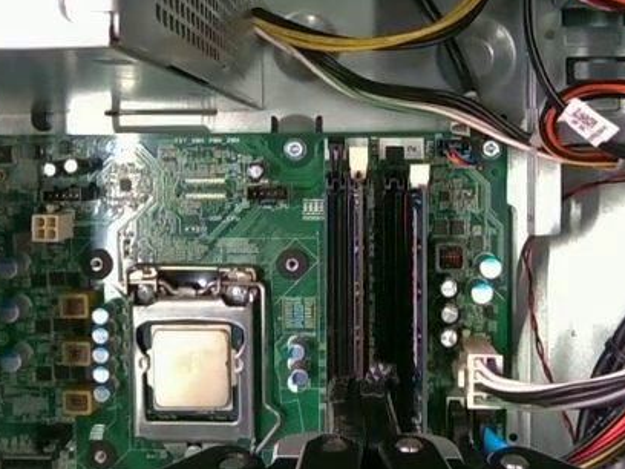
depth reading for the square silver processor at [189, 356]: 9 inches
